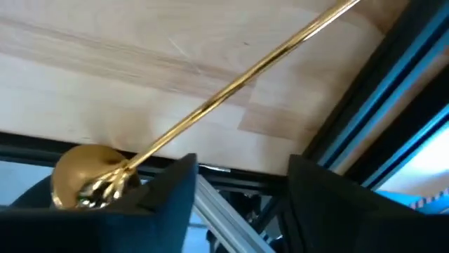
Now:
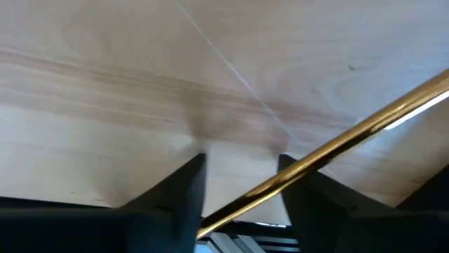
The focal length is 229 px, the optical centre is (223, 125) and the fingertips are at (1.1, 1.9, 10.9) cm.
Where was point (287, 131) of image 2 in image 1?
[211, 85]
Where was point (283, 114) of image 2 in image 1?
[208, 74]
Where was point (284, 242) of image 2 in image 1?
[234, 183]
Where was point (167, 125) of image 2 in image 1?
[133, 79]
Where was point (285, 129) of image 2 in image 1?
[210, 84]
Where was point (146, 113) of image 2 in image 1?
[118, 69]
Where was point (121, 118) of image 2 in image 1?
[103, 72]
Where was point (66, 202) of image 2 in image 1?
[64, 139]
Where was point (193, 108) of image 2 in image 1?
[150, 67]
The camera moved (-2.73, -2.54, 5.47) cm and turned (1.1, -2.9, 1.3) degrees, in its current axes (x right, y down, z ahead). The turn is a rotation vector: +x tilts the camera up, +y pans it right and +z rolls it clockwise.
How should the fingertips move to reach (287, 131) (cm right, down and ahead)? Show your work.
Same point in image 1: (211, 85)
Lens distortion: small
With the camera's turn undone = (211, 85) rotated by (-1.1, 2.9, -1.3) degrees = (222, 90)
Shift in x = 222 - 287 = -65 px
Pixels from centre = 222 - 223 = -1 px
Depth = (focal length · move right - pixels from centre · move ahead) / shift = (229 · (-2.73) - (-1) · 5.47) / (-65) = (-625.17 - (-5.47)) / (-65) = -619.7 / (-65) = 9.5 cm
Right of the camera = (x - centre x) · depth / focal length = (287 - 223) · 9.5 / 229 = 2.7 cm
Down from the camera = (y - centre y) · depth / focal length = (131 - 125) · 9.5 / 229 = 0.2 cm
Offset = (right, down, depth) - fingertips = (2.7, 0.2, 9.5) - (1.1, 1.9, 10.9) = (1.6, -1.7, -1.4) cm
Would closing now pinch that exact spot? no
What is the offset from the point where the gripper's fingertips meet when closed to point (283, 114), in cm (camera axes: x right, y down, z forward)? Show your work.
Same point in image 1: (208, 74)
Lens distortion: small
With the camera's turn undone = (208, 74) rotated by (-1.1, 2.9, -1.3) degrees = (219, 79)
Shift in x = 219 - 283 = -64 px
Pixels from centre = 219 - 223 = -4 px
Depth = (focal length · move right - pixels from centre · move ahead) / shift = (229 · (-2.73) - (-4) · 5.47) / (-64) = (-625.17 - (-21.88)) / (-64) = -603.29 / (-64) = 9.4 cm
Right of the camera = (x - centre x) · depth / focal length = (283 - 223) · 9.4 / 229 = 2.5 cm
Down from the camera = (y - centre y) · depth / focal length = (114 - 125) · 9.4 / 229 = -0.5 cm
Offset = (right, down, depth) - fingertips = (2.5, -0.5, 9.4) - (1.1, 1.9, 10.9) = (1.4, -2.4, -1.5) cm
Would closing now pinch that exact spot? no
